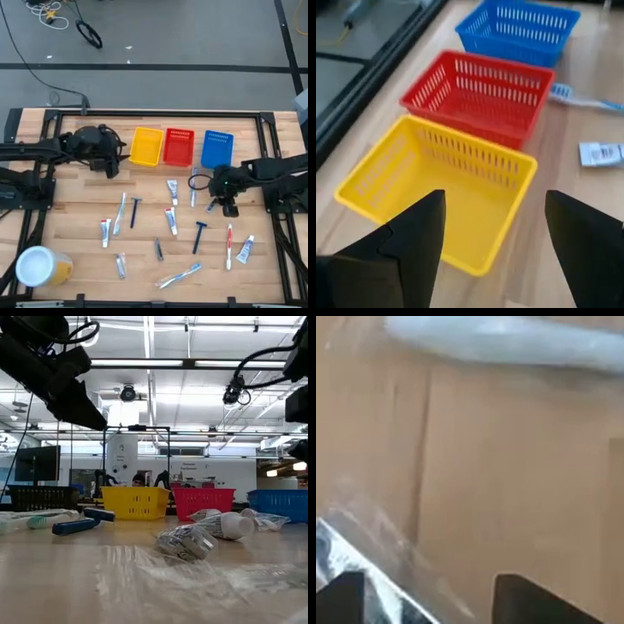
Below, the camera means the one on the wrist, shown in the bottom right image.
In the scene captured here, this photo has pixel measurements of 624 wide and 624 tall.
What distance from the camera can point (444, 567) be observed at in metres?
0.152

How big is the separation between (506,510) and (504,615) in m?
0.058

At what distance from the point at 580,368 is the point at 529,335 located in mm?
16

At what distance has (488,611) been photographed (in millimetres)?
151

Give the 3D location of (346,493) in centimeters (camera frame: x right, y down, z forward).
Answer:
(-3.3, 0.6, 15.3)

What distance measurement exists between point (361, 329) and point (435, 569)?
0.219ft

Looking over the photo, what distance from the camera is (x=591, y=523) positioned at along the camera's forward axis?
156 millimetres

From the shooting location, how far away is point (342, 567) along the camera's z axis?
0.150 meters

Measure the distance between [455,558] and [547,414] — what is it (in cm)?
4.4

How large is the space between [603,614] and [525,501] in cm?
3.4

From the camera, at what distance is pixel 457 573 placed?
0.499ft

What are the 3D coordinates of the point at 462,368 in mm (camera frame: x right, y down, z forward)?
(-3, -27, 160)

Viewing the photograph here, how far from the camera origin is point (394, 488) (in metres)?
0.154

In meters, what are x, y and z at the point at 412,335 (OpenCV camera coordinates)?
(-0.016, -0.036, 0.159)

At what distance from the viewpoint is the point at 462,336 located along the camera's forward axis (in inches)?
6.28

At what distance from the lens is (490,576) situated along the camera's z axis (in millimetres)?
153

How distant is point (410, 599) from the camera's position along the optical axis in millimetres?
149
